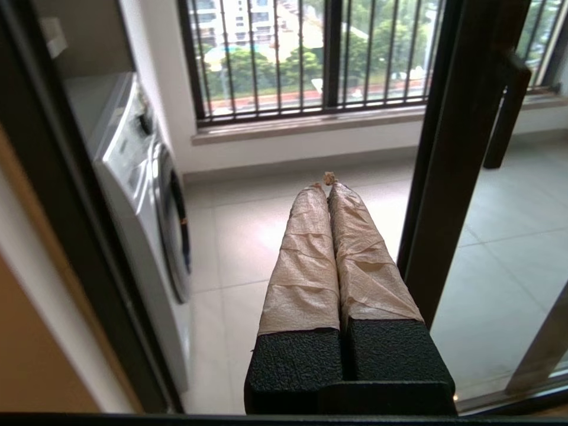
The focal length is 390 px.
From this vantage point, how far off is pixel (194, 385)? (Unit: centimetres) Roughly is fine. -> The camera is 122 centimetres from pixel (194, 385).
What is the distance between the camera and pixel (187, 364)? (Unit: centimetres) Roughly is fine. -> Roughly 113 centimetres.
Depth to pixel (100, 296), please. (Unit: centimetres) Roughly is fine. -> 48 centimetres, roughly.
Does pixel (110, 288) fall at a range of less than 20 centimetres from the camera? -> No.
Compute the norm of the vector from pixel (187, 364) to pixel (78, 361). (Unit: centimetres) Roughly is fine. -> Around 75 centimetres, point to point.
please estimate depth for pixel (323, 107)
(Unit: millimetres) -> About 2099 millimetres from the camera.
